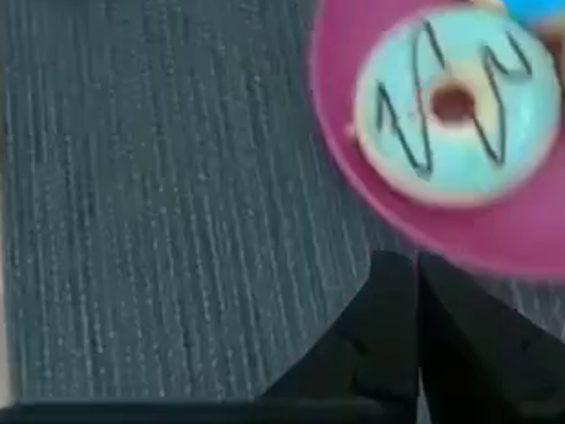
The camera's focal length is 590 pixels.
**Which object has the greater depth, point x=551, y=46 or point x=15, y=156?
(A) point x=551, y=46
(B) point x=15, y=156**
(B)

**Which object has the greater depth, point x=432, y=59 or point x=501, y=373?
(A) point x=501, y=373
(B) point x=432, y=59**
(B)

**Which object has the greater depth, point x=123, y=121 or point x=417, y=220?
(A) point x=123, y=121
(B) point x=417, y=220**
(A)

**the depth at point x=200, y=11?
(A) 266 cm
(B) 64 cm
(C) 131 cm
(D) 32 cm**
(D)

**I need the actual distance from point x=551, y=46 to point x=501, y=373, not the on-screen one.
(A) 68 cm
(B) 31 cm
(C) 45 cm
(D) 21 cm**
(D)

